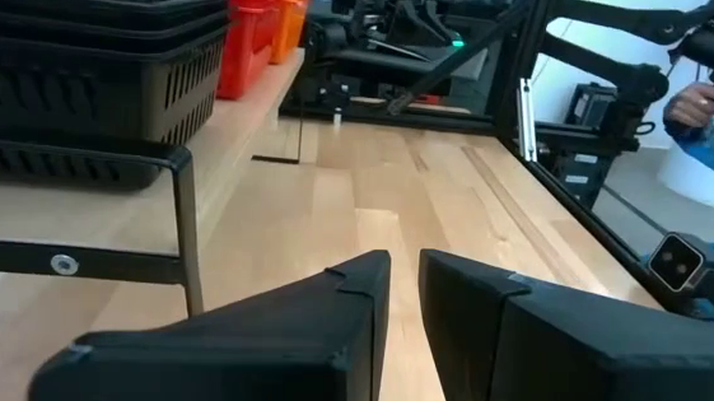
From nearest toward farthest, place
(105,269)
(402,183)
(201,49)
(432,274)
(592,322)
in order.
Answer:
(592,322)
(432,274)
(105,269)
(201,49)
(402,183)

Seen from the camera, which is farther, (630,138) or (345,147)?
(630,138)

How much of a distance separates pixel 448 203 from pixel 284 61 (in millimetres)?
257

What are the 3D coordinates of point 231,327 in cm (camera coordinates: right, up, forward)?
(-1.4, -1.4, 4.6)

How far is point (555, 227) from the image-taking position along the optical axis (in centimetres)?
49.0

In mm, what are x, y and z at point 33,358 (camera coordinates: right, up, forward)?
(-187, -91, 242)

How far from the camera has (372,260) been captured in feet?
0.277

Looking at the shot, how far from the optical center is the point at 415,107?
814 millimetres

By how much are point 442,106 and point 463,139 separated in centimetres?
12.6

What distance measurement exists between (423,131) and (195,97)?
24.08 inches

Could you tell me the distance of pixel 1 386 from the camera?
0.225m

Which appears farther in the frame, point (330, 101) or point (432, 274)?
point (330, 101)

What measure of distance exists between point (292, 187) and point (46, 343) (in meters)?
0.275

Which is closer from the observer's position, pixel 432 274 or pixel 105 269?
pixel 432 274

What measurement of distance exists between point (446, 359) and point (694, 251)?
1.305 feet

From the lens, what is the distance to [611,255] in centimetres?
45.6

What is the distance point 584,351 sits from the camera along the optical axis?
0.141 ft

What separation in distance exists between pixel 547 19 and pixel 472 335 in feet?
2.692

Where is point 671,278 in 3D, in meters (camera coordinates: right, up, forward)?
(0.298, -0.074, 0.379)

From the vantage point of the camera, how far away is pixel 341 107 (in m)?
0.755

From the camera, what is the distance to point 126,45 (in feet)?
0.435

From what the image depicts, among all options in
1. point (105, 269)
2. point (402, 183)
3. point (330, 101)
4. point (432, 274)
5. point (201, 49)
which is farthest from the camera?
point (330, 101)

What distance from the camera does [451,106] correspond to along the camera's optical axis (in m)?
0.908
